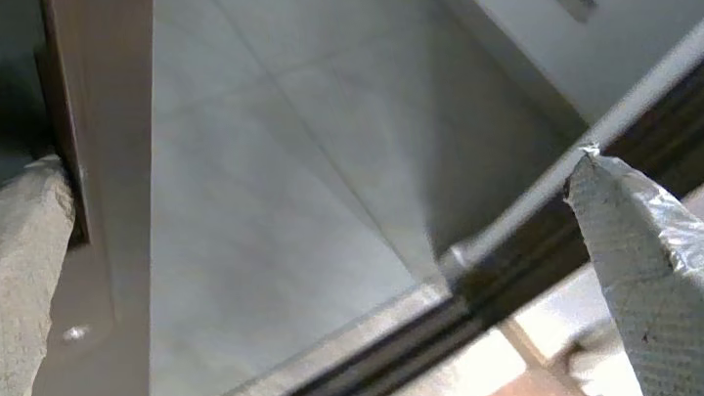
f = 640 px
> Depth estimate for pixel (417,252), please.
142 cm
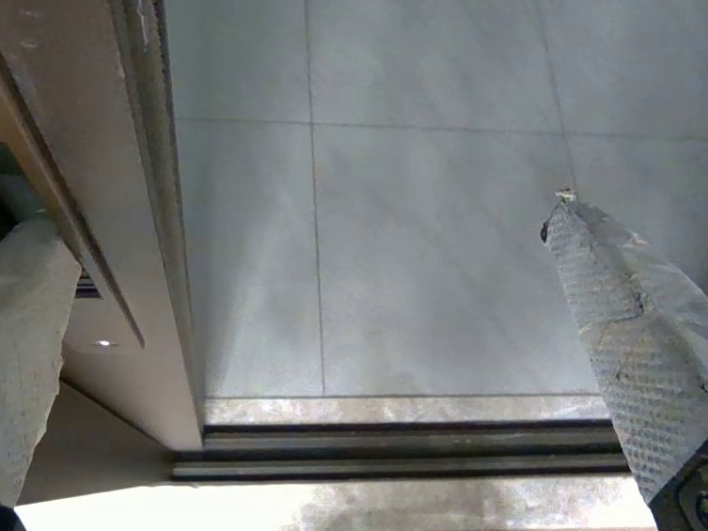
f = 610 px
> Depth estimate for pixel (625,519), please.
125 cm
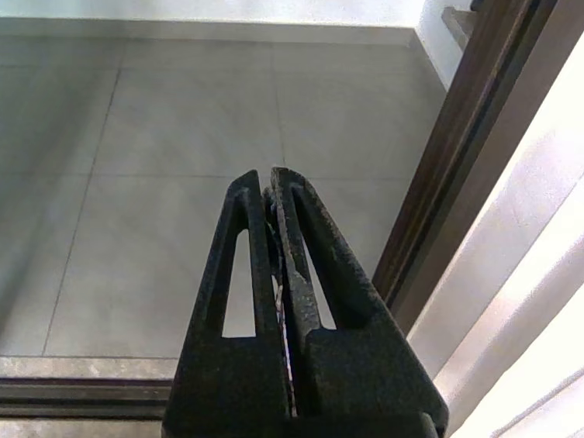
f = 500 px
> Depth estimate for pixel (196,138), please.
159 cm
